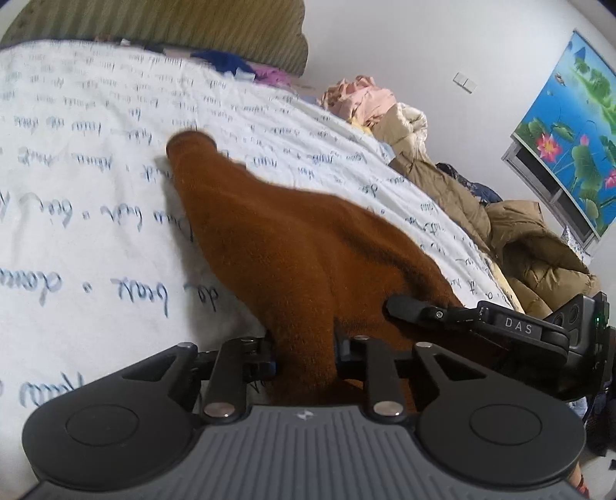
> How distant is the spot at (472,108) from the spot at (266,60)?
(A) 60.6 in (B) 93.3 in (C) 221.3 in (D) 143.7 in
A
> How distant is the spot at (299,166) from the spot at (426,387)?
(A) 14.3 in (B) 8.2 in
A
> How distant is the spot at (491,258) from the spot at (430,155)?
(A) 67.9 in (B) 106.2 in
A
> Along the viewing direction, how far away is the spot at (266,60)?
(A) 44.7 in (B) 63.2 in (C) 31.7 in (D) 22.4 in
B
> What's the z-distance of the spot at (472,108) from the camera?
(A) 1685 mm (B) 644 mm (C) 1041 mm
A
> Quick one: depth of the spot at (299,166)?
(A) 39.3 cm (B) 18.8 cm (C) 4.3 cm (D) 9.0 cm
A
